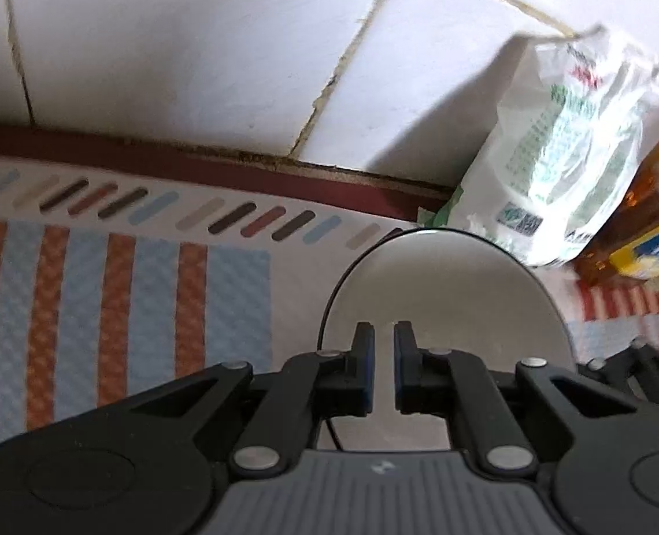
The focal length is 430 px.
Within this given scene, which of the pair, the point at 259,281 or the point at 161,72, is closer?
the point at 161,72

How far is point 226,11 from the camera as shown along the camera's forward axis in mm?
141

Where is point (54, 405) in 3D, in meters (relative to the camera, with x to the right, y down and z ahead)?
(-0.116, 0.059, 0.147)

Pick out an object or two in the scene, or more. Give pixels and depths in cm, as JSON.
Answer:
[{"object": "tiled wall", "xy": [201, 37], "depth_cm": 15.1}]

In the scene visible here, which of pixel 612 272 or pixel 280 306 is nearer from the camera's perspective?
pixel 280 306

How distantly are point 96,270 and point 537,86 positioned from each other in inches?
8.36

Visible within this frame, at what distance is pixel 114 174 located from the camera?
19.0cm

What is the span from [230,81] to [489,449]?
176mm

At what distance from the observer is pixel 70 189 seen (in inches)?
7.04

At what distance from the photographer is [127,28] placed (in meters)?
0.141

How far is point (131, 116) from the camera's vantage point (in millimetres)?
190

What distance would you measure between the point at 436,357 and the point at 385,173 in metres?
0.173

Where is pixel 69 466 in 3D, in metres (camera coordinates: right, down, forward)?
(-0.044, 0.033, 0.056)

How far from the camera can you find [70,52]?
14.6cm

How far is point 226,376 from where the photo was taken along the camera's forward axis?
9.0cm

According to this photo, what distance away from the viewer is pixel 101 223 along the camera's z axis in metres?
0.180

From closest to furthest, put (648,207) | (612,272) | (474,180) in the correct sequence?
(474,180) → (648,207) → (612,272)

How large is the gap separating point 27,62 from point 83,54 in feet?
0.106
